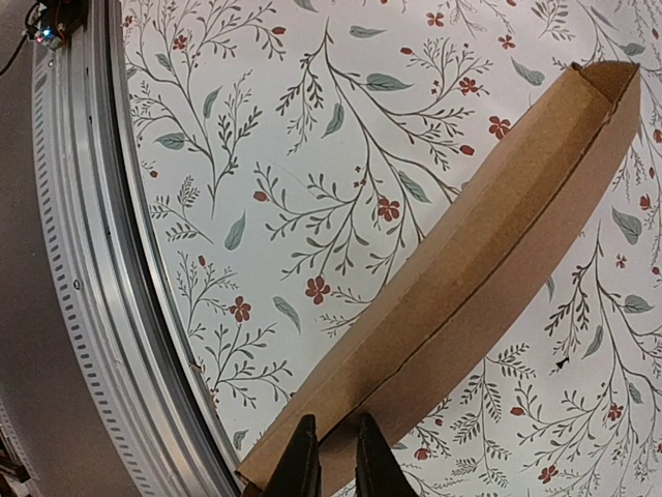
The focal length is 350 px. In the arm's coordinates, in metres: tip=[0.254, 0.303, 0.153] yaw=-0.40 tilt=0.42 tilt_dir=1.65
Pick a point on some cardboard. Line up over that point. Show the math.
Cardboard: at (488, 256)
Where the gripper would land: (342, 414)
Gap right in the image ~ 0.042 m
Gap up in the image ~ 0.049 m
Image right, in the arm's axes = (cos(yaw), sin(yaw)) = (cos(-0.40), sin(-0.40)) = (0.921, -0.389)
Image up, in the arm's axes = (-sin(yaw), cos(yaw)) = (0.389, 0.921)
Move = gap right * image right + gap up * image up = 0.042 * (0.921, -0.389) + 0.049 * (0.389, 0.921) = (0.058, 0.029) m
New position = tip + move = (0.254, 0.303) + (0.058, 0.029) = (0.312, 0.332) m
Distance to move = sqrt(0.058**2 + 0.029**2) = 0.065 m
Lined up to begin with (within 0.02 m)? 0.065 >= 0.02, so no
